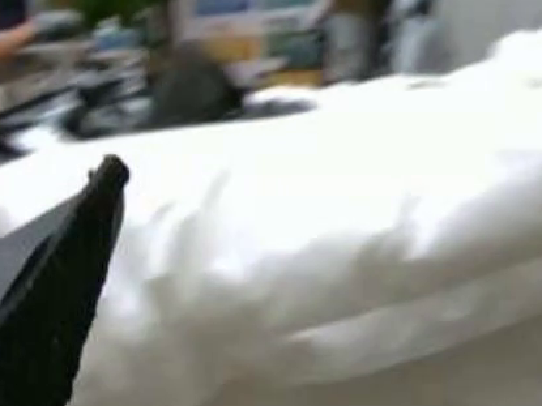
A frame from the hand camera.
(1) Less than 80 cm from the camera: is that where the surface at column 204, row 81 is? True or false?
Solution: false
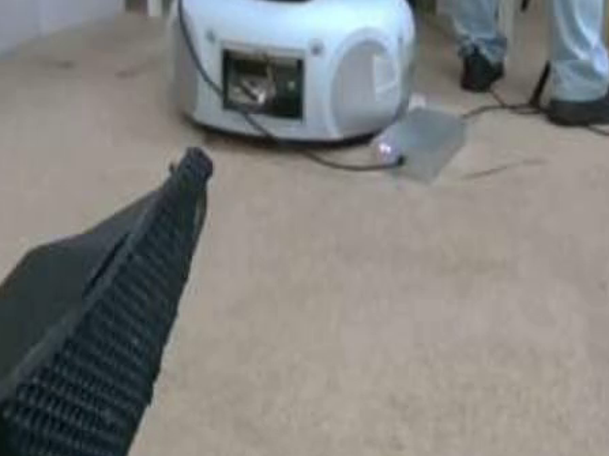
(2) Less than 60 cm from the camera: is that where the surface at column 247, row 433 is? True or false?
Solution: false
